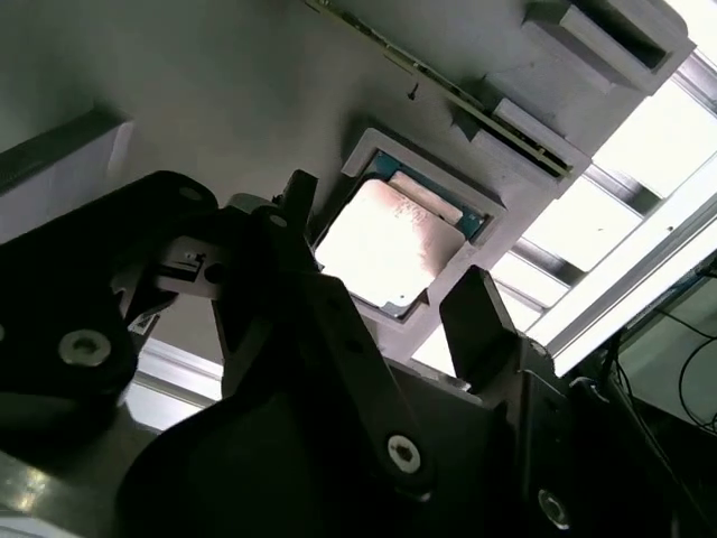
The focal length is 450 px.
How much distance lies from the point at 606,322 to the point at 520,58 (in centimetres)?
12.8

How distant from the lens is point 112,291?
0.242ft

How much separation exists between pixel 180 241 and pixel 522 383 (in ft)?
0.269

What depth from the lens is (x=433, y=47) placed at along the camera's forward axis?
13.6 cm

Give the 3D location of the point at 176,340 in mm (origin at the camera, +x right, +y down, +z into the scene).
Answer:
(-83, 34, 202)

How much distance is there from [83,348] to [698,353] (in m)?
1.470

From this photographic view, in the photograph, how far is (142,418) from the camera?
24.1 centimetres

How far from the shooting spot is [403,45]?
135 millimetres

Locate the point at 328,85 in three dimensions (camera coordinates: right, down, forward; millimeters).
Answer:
(-9, -58, 142)

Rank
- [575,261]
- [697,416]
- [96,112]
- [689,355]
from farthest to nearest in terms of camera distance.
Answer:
1. [697,416]
2. [689,355]
3. [575,261]
4. [96,112]

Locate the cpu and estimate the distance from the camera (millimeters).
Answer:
(387,240), 155 millimeters

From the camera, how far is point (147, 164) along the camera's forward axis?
157mm

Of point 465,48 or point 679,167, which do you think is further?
point 679,167

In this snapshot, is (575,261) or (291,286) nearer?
(291,286)

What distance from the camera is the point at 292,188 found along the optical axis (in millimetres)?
133

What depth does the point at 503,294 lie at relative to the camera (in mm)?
196

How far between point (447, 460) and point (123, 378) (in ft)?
0.173

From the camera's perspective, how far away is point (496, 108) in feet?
0.399
